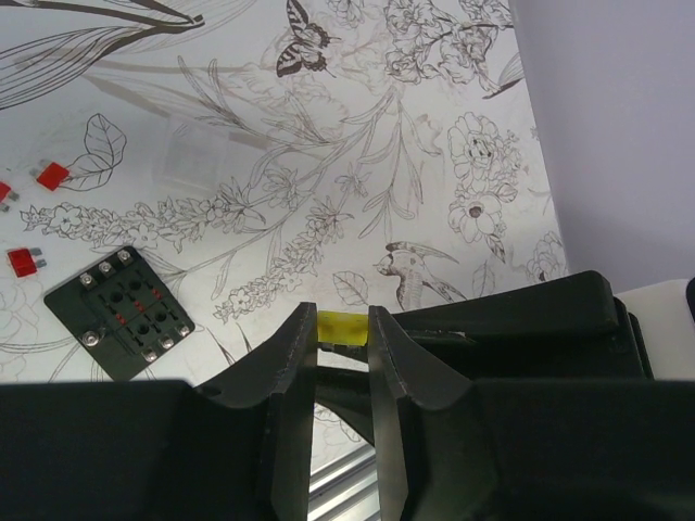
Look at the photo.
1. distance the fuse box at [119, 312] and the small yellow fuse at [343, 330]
approximately 226mm
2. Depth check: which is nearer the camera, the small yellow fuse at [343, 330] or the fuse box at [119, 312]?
the small yellow fuse
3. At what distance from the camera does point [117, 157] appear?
approximately 334mm
